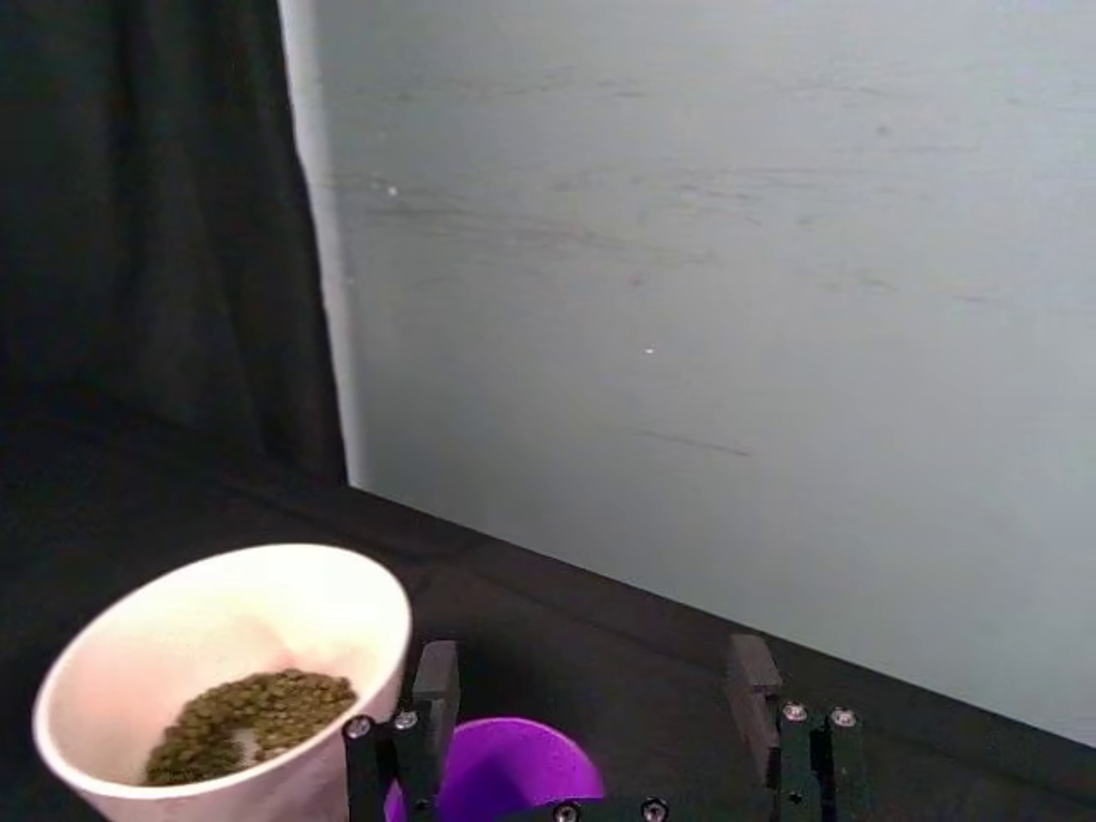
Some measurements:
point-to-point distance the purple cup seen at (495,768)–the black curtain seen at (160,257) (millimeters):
746
